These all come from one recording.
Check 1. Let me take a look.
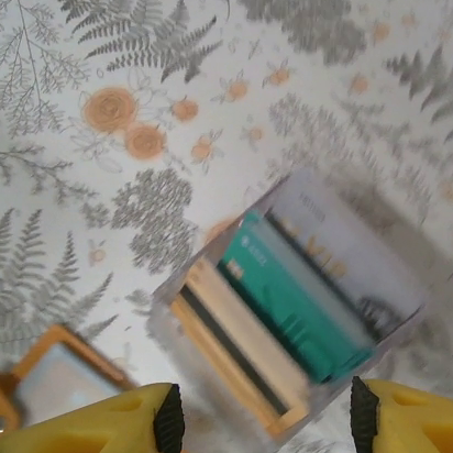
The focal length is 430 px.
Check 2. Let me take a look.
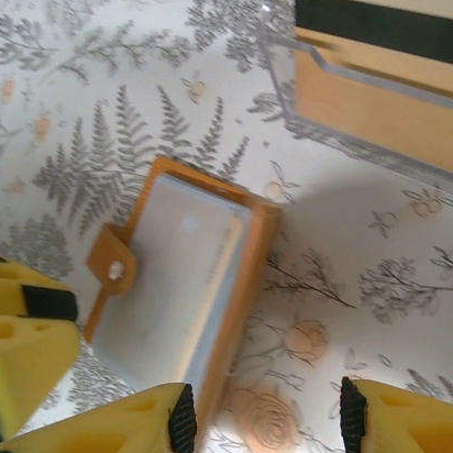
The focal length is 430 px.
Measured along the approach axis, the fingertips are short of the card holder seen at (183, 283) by 9.5 cm.
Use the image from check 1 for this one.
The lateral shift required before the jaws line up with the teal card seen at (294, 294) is 1.6 cm right.
